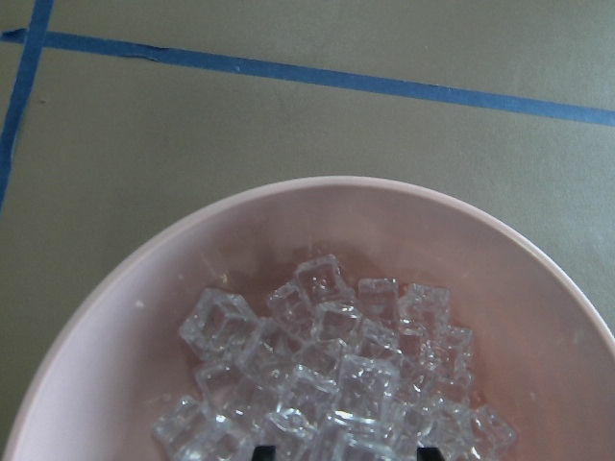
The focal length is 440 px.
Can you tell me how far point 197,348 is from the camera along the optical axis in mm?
195

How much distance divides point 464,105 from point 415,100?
3.1 cm

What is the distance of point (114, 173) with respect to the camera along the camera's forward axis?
0.24 m

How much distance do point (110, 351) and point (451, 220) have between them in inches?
5.15

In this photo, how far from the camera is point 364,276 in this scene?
211 millimetres

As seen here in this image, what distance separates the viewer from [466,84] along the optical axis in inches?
10.81

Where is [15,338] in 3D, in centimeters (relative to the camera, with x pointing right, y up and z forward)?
(-14.5, -5.4, 21.9)

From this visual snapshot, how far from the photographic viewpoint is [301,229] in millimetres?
175

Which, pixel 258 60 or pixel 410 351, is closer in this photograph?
pixel 410 351

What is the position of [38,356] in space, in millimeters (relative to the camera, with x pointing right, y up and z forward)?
(-133, -63, 219)

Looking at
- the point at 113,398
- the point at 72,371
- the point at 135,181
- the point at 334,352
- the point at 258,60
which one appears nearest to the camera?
the point at 72,371

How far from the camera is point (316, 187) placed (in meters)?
0.15

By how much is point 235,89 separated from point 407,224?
141 millimetres

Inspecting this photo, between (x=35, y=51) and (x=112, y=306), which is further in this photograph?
(x=35, y=51)

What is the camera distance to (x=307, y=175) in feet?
0.82

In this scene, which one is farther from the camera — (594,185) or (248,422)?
(594,185)

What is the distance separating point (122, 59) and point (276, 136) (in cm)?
9.8

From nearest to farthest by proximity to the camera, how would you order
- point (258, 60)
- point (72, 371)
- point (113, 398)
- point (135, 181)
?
point (72, 371) → point (113, 398) → point (135, 181) → point (258, 60)

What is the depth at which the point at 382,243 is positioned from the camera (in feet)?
0.62

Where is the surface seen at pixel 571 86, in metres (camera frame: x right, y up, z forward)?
(0.168, 0.091, 0.283)

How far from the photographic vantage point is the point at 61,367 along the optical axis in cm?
13.7

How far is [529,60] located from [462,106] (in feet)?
0.19

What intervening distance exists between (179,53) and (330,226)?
0.502 feet
